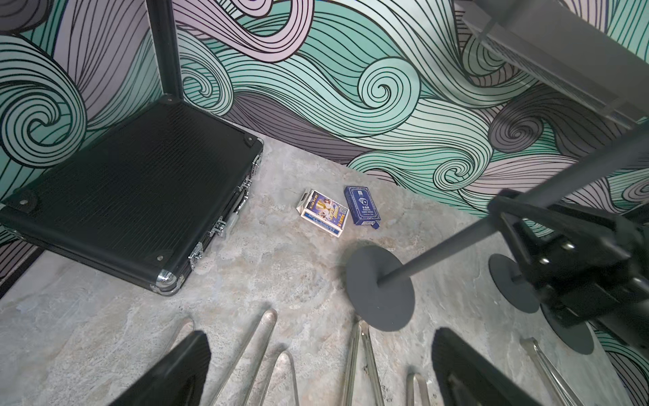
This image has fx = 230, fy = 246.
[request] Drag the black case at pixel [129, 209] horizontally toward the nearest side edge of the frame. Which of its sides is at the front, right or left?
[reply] left
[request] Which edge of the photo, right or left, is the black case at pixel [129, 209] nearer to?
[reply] left
